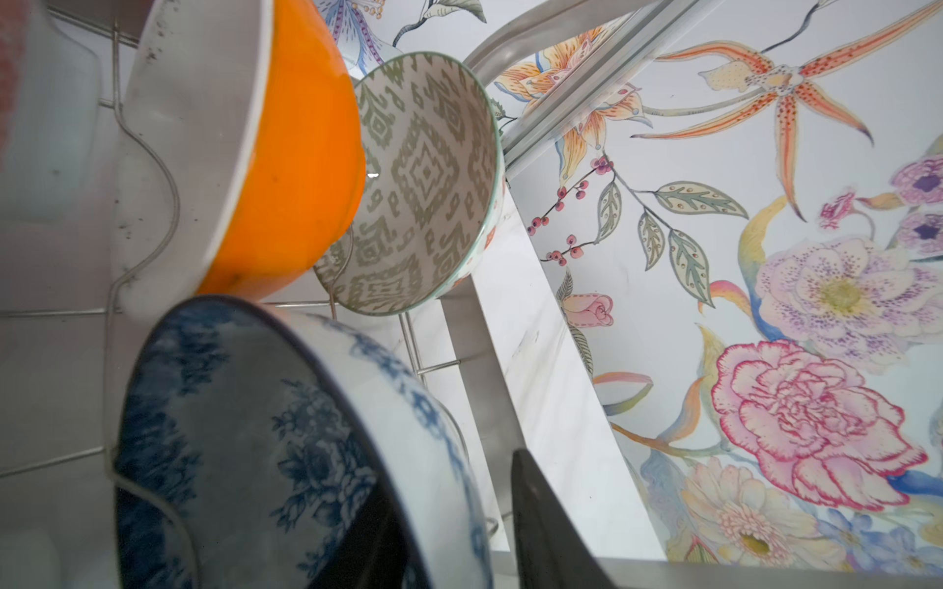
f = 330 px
Say whether the orange bowl located at (240, 164) is less than 19 centimetres from the pincer tips. (Y/N)
=> Y
